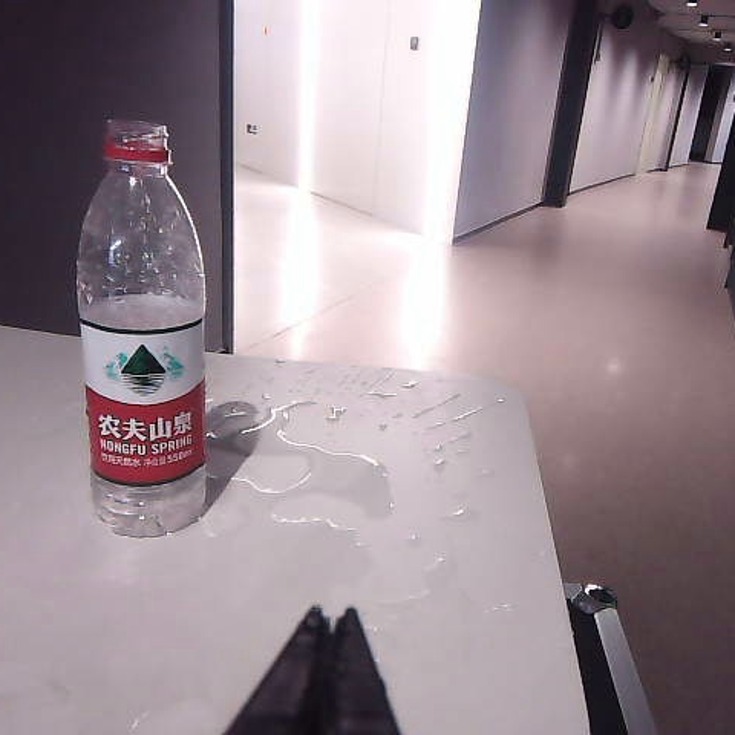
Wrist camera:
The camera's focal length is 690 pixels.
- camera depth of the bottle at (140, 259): 0.356 m.
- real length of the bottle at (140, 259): 0.231 m.
